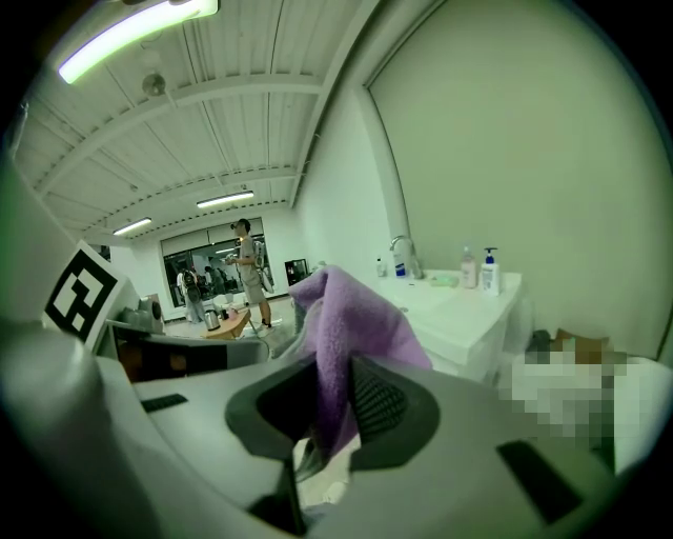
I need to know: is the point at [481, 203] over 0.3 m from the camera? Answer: Yes.
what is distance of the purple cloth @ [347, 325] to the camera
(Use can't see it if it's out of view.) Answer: 0.103 m.
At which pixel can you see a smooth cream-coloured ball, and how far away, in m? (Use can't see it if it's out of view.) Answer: can't see it
